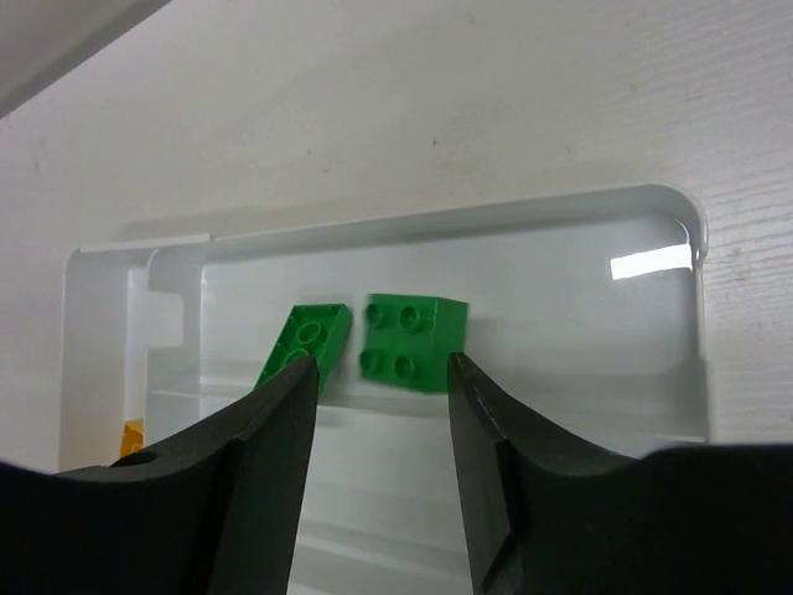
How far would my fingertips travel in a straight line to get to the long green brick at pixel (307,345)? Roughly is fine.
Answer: Something like 90 millimeters.
